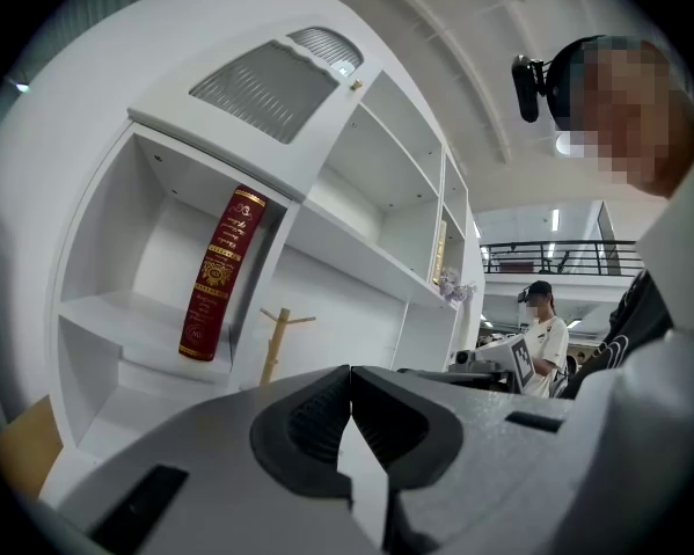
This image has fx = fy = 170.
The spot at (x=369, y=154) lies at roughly 456 mm from the camera.
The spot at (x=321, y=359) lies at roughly 543 mm from the camera.
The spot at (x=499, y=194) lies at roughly 3267 mm from the camera.
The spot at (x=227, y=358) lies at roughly 200 mm from the camera.
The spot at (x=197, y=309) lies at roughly 165 mm from the camera.
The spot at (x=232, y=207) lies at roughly 189 mm from the camera.
